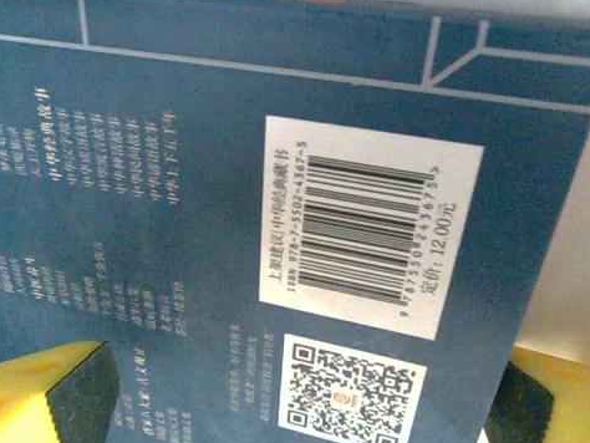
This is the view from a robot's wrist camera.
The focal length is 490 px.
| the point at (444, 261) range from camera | 0.072 metres |
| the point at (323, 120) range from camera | 0.066 metres |
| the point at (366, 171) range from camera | 0.068 metres |
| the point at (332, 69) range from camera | 0.062 metres |
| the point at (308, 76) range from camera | 0.064 metres |
